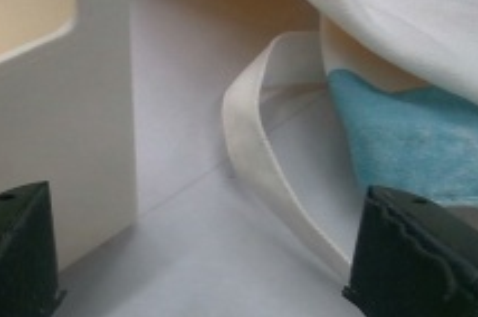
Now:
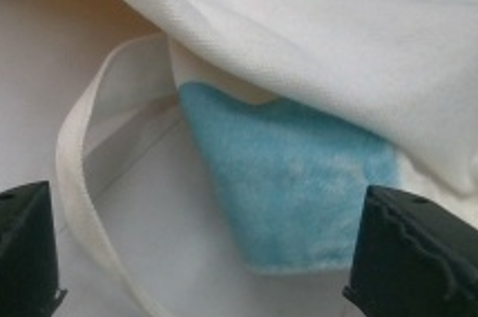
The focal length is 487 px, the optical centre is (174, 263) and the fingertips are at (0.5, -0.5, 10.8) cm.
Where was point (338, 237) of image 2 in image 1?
[454, 182]
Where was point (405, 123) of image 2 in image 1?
out of view
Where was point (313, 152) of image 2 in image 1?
[440, 124]
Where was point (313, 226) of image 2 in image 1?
[434, 174]
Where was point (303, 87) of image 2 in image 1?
[442, 73]
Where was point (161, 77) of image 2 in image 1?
[307, 65]
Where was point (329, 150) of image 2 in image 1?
[452, 124]
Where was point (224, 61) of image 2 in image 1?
[381, 48]
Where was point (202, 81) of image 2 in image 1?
[349, 69]
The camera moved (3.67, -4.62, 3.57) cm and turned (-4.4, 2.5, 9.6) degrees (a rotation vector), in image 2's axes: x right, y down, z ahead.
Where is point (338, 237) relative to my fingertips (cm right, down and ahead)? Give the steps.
In image 1: (454, 182)
Lens distortion: small
Without the rotation = (454, 182) rotated by (4.4, -2.5, -9.6) degrees = (411, 102)
Disparity in y = 102 - 237 = -135 px
Pixels from centre = 102 - 263 = -161 px
Depth = (focal length · move down - pixels from centre · move ahead) / disparity = (487 · (-4.62) - (-161) · 3.57) / (-135) = (-2249.94 - (-574.77)) / (-135) = -1675.17 / (-135) = 12.4 cm
Right of the camera = (x - centre x) · depth / focal length = (338 - 174) · 12.4 / 487 = 4.2 cm
Down from the camera = (y - centre y) · depth / focal length = (237 - 263) · 12.4 / 487 = -0.7 cm
From the fingertips = (right, down, depth) - fingertips = (4.2, -0.7, 12.4) - (0.5, -0.5, 10.8) = (3.7, -0.2, 1.6) cm
Is that point where the fingertips would close? no
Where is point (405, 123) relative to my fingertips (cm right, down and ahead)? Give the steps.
In image 1: out of view, so can't triangulate
Depth ≈ 13.6 cm
Right of the camera = (x - centre x) · depth / focal length = (405 - 174) · 13.6 / 487 = 6.5 cm
Down from the camera = (y - centre y) · depth / focal length = (123 - 263) · 13.6 / 487 = -3.9 cm
From the fingertips = (right, down, depth) - fingertips = (6.5, -3.9, 13.6) - (0.5, -0.5, 10.8) = (6.0, -3.4, 2.8) cm
Is that point where the fingertips would close? no
